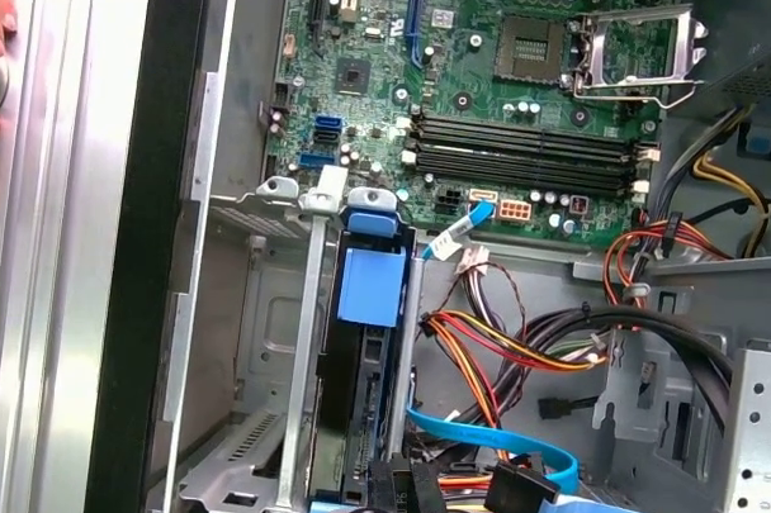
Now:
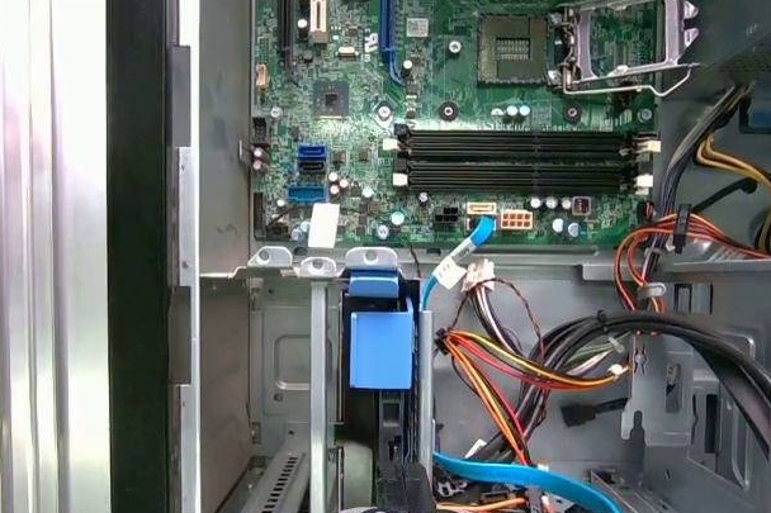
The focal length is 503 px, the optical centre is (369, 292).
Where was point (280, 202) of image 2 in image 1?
[292, 166]
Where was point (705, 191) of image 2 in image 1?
[698, 207]
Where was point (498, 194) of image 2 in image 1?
[501, 185]
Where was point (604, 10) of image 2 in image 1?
[620, 24]
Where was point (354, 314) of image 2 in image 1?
[350, 250]
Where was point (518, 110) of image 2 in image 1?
[528, 107]
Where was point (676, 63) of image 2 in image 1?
[682, 79]
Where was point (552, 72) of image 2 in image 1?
[565, 76]
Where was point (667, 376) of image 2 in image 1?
[642, 375]
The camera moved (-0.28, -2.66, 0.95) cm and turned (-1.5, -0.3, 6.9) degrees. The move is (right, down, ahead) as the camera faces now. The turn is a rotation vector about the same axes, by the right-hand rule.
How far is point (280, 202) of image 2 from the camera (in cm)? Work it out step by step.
Match in image 1: (292, 166)
Lens distortion: small
Corrected for the turn = (292, 166) rotated by (1.5, 0.3, -6.9) degrees = (279, 162)
Disparity in y = 162 - 202 = -40 px
Pixels from centre = 162 - 292 = -130 px
Depth = (focal length * move down - pixels from centre * move ahead) / disparity = (503 * (-2.66) - (-130) * 0.95) / (-40) = (-1337.98 - (-123.5)) / (-40) = -1214.48 / (-40) = 30.4 cm
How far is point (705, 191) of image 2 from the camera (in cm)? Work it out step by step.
Match in image 1: (698, 207)
Lens distortion: small
Corrected for the turn = (698, 207) rotated by (1.5, 0.3, -6.9) degrees = (690, 154)
Disparity in y = 154 - 191 = -37 px
Pixels from centre = 154 - 292 = -138 px
Depth = (focal length * move down - pixels from centre * move ahead) / disparity = (503 * (-2.66) - (-138) * 0.95) / (-37) = (-1337.98 - (-131.1)) / (-37) = -1206.88 / (-37) = 32.6 cm
